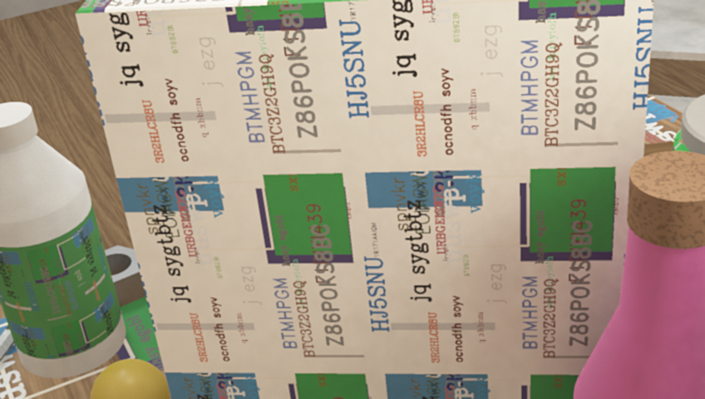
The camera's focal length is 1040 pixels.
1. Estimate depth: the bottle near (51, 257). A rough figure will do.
About 58 cm from the camera.
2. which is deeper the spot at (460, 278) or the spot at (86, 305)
Probably the spot at (86, 305).
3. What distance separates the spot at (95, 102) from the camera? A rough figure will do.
I'd estimate 261 cm.
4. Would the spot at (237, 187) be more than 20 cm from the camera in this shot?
yes
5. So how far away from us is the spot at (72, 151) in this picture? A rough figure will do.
I'd estimate 240 cm.
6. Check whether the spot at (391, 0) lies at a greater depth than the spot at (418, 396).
no
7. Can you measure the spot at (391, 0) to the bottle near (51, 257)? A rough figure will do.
roughly 32 cm
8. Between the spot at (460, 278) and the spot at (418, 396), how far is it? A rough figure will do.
Approximately 6 cm.
